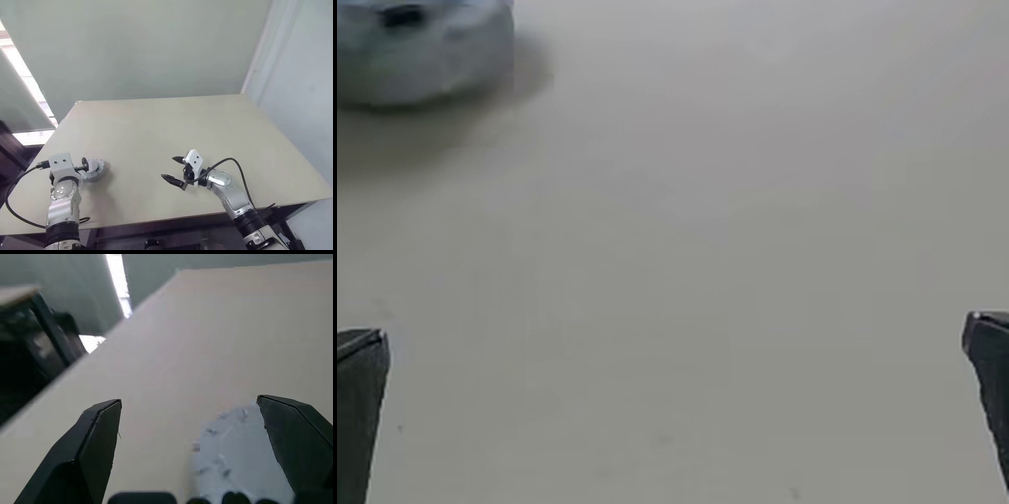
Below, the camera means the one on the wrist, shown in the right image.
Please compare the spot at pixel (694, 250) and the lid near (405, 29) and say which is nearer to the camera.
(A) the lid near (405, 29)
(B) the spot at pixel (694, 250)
B
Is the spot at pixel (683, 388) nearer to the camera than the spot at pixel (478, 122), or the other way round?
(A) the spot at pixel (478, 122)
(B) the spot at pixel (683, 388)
B
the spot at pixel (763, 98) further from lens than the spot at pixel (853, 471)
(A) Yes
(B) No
A
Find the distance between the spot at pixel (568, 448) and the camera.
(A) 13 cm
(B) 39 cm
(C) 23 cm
C
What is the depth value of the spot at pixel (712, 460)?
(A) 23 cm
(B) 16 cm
A
